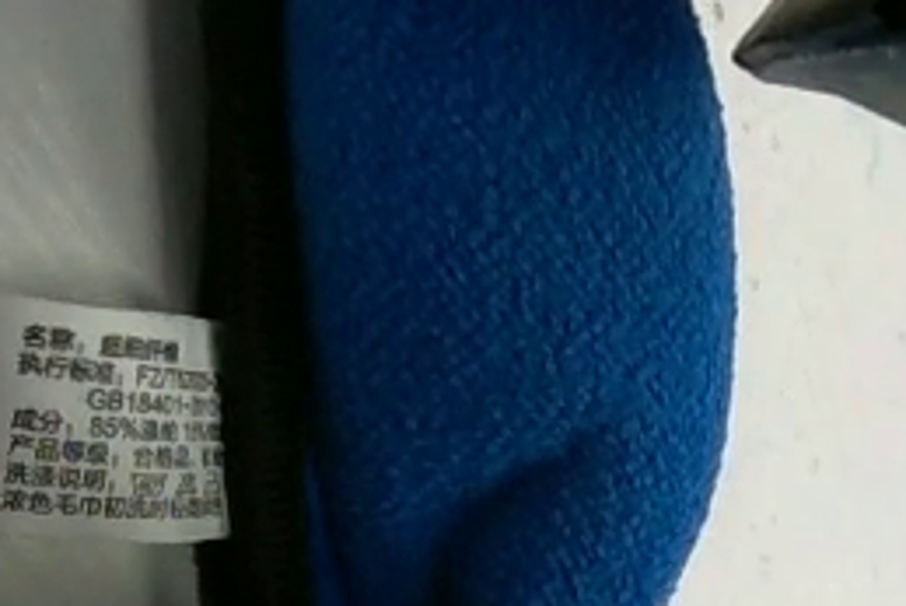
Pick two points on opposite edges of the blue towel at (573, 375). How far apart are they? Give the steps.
Real size ≈ 4.1 cm
Endpoints: (315, 391), (727, 367)
Size in pixels = √((727 − 315)² + (391 − 367)²) = 413 px
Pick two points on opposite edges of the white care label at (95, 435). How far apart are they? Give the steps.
Real size ≈ 2.1 cm
Endpoints: (84, 535), (111, 309)
Size in pixels = √((111 − 84)² + (535 − 309)²) = 228 px
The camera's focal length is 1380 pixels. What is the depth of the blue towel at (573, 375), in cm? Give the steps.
Distance from the camera = focal length × real size ÷ size in pixels = 1380 × 4.1 ÷ 413 = 13.7 cm
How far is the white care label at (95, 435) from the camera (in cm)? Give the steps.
Distance from the camera = focal length × real size ÷ size in pixels = 1380 × 2.1 ÷ 228 = 12.7 cm
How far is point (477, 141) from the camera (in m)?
0.13
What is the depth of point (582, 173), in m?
0.13
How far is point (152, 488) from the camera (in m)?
0.13
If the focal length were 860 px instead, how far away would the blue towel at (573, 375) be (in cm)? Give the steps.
Distance from the camera = focal length × real size ÷ size in pixels = 860 × 4.1 ÷ 413 = 8.5 cm
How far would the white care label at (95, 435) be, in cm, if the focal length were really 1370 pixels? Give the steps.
Distance from the camera = focal length × real size ÷ size in pixels = 1370 × 2.1 ÷ 228 = 12.6 cm
